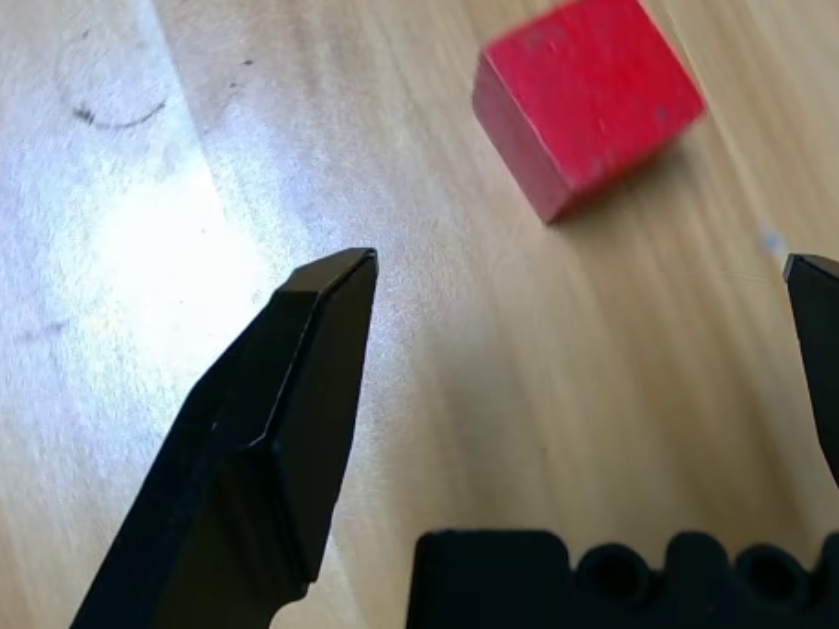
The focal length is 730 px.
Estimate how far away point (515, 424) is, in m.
0.185
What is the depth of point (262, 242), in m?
0.188
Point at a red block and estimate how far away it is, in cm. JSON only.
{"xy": [587, 94], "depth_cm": 16.5}
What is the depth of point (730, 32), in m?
0.215
